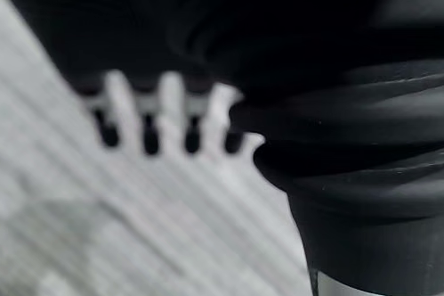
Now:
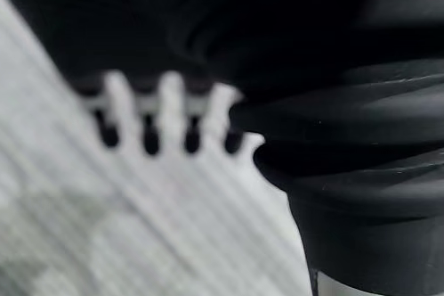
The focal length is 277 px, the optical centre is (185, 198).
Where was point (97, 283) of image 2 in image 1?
[88, 291]
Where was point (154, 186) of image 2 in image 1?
[136, 193]
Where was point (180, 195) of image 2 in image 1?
[162, 199]
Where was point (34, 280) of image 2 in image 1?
[27, 295]
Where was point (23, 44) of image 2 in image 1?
out of view
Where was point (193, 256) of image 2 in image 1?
[178, 256]
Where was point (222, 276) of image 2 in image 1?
[207, 273]
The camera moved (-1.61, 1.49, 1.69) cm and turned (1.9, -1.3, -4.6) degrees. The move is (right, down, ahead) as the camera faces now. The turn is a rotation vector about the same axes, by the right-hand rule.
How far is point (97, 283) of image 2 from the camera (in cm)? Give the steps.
Same point in image 1: (88, 291)
Lens distortion: small
Corrected for the turn = (88, 291) rotated by (-1.9, 1.3, 4.6) degrees = (86, 293)
Disparity in x = 86 - 97 = -11 px
Pixels from centre = 86 - 185 = -99 px
Depth = (focal length * move right - pixels from centre * move ahead) / disparity = (277 * (-1.61) - (-99) * 1.69) / (-11) = (-445.97 - (-167.31)) / (-11) = -278.66 / (-11) = 25.3 cm
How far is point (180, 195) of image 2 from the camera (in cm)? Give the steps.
Same point in image 1: (162, 199)
Lens distortion: small
Corrected for the turn = (162, 199) rotated by (-1.9, 1.3, 4.6) degrees = (168, 207)
Disparity in x = 168 - 180 = -12 px
Pixels from centre = 168 - 185 = -17 px
Depth = (focal length * move right - pixels from centre * move ahead) / disparity = (277 * (-1.61) - (-17) * 1.69) / (-12) = (-445.97 - (-28.73)) / (-12) = -417.24 / (-12) = 34.8 cm
